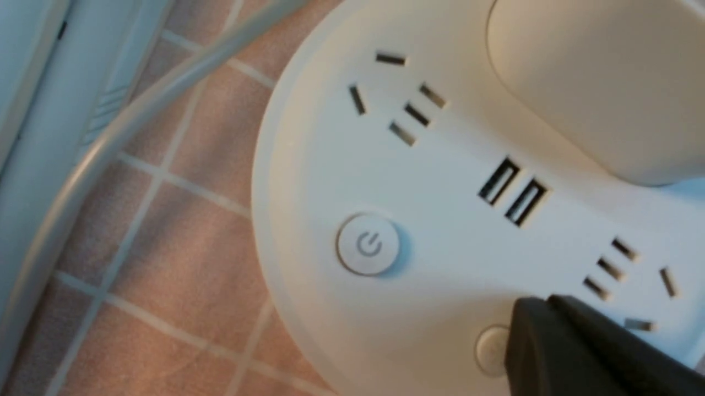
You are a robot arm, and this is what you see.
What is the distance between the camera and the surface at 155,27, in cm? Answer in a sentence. The distance from the camera to the surface at 155,27 is 14.5cm.
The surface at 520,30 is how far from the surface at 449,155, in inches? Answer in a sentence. The straight-line distance between the surface at 449,155 and the surface at 520,30 is 1.3in.
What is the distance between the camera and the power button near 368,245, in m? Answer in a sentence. The z-distance from the camera to the power button near 368,245 is 0.120m.
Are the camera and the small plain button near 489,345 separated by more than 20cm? no
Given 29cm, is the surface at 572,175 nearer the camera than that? yes
